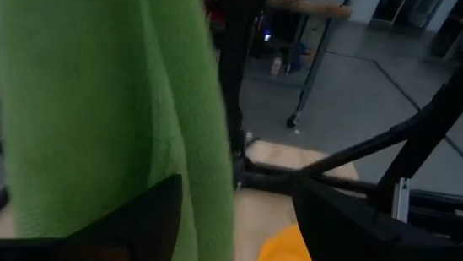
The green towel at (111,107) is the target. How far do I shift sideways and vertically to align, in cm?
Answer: left: 5.1, up: 3.2
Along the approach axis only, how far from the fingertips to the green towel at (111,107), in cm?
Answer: 0.7
